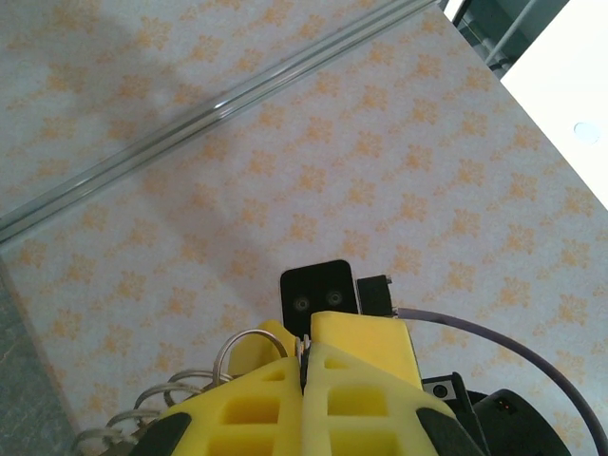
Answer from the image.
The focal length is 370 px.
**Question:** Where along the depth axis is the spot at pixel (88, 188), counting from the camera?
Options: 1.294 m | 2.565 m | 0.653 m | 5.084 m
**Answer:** 0.653 m

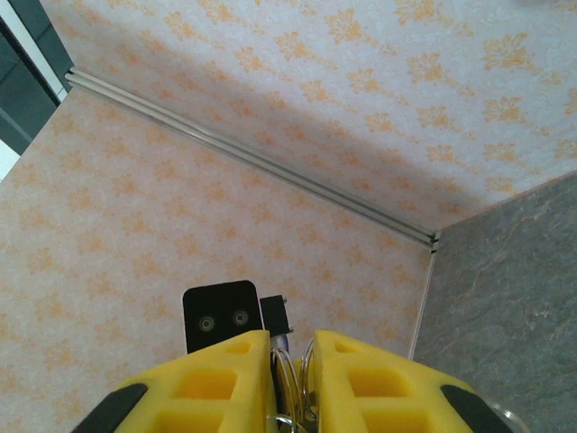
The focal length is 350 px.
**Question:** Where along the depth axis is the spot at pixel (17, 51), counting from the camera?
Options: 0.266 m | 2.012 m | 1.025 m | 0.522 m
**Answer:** 2.012 m

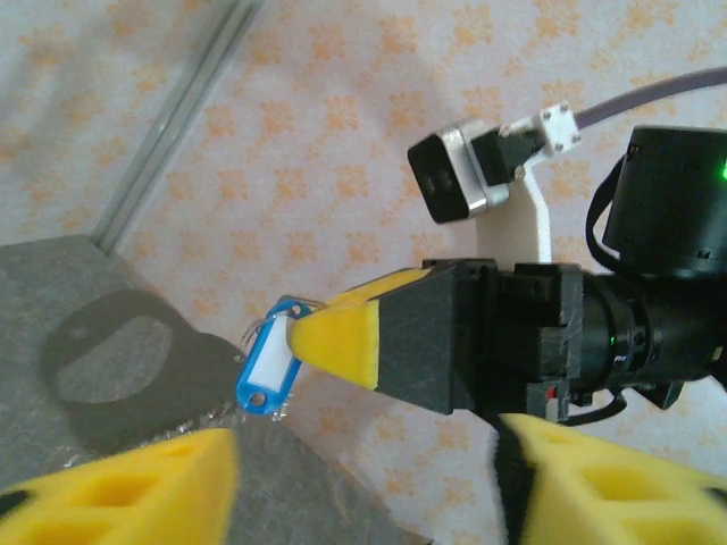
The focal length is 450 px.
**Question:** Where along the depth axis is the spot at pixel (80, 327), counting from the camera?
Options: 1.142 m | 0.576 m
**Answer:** 0.576 m

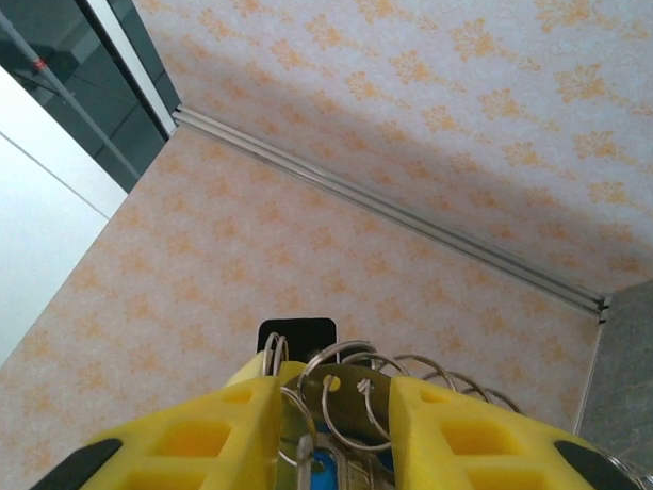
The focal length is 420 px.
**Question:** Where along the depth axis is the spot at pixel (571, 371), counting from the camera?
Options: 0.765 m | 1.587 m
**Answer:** 0.765 m

